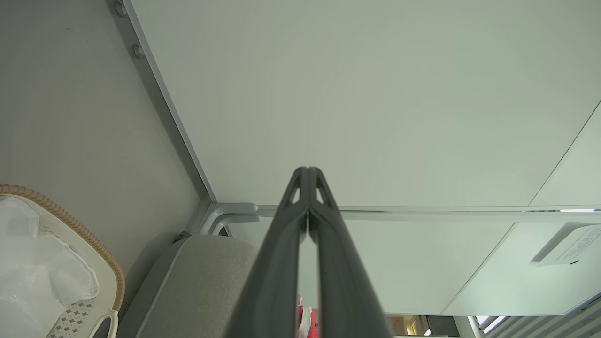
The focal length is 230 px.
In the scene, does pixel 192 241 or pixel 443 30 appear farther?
pixel 192 241

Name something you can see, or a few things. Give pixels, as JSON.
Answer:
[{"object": "red clothing", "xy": [300, 314]}]

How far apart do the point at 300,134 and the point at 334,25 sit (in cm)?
28.8

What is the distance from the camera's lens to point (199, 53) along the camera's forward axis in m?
0.556

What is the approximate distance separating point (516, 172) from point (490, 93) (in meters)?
0.298

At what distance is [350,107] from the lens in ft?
2.052

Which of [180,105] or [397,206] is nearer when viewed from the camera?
[180,105]

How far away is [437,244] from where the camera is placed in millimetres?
897

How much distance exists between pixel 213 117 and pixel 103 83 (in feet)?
0.882

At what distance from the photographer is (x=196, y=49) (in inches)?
21.65

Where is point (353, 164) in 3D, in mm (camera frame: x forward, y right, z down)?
(739, 169, -46)

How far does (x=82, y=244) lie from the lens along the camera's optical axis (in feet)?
1.112

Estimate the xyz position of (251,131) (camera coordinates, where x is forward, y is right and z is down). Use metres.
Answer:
(0.683, -0.150, -0.141)

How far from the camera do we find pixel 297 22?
0.509 metres

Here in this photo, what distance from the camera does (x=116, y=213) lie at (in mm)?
557

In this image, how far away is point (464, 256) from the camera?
930 millimetres

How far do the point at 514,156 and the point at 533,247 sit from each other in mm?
507

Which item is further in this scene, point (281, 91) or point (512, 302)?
point (512, 302)
